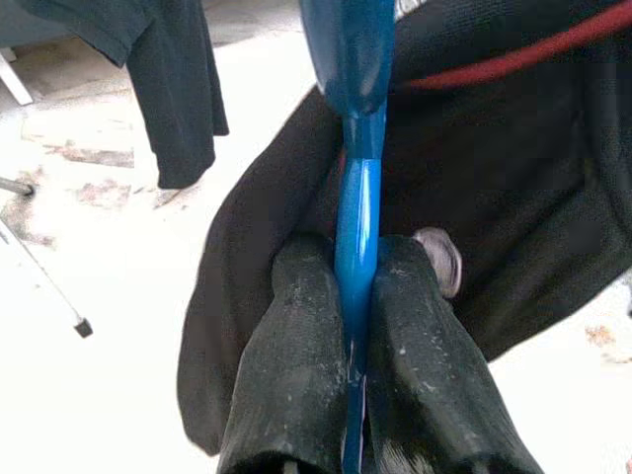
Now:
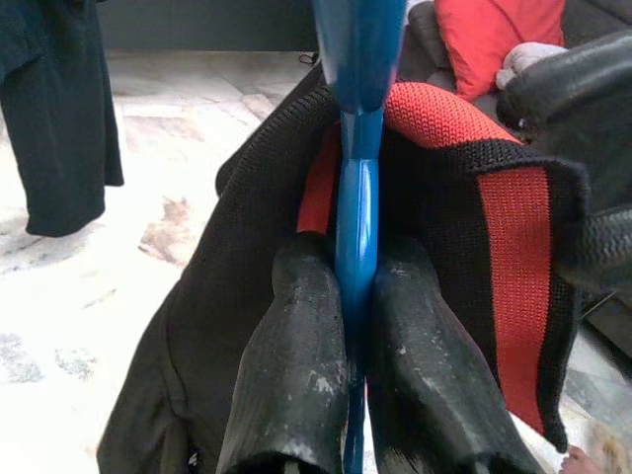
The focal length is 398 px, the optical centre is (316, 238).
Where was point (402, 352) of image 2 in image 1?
on the gripper
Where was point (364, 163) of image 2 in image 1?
on the gripper
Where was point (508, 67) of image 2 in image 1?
out of view
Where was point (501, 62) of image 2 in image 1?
out of view
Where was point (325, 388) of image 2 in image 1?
on the gripper
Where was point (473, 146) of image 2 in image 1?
moved
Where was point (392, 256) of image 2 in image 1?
on the gripper
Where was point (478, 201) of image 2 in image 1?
moved
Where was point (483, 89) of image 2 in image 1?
out of view
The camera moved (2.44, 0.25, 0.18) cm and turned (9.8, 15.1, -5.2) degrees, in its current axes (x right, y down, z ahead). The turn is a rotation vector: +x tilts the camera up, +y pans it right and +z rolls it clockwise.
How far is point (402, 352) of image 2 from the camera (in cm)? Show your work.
In image 1: it moves with the camera, so can't triangulate
Depth ~ 5.8 cm
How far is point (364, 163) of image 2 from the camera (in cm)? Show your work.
In image 1: it moves with the camera, so can't triangulate
Depth ~ 7.7 cm
